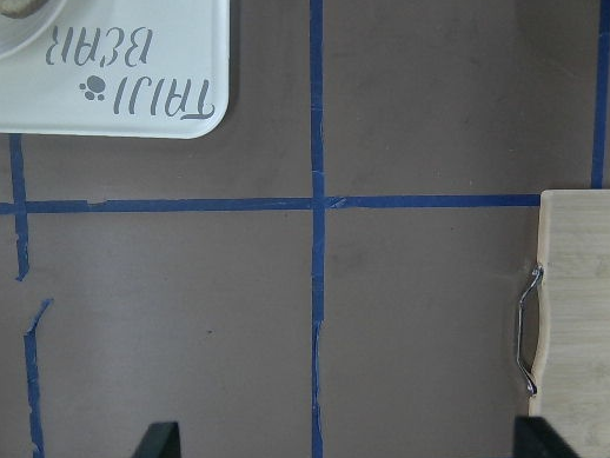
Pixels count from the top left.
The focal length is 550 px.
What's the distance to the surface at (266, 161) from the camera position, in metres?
0.449 metres
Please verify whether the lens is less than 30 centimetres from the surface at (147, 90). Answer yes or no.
no
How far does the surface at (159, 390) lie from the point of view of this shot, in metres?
0.466 metres
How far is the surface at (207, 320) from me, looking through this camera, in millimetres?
462 millimetres
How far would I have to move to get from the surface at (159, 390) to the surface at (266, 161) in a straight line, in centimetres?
21.5 centimetres
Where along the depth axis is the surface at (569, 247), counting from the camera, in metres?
0.452 metres
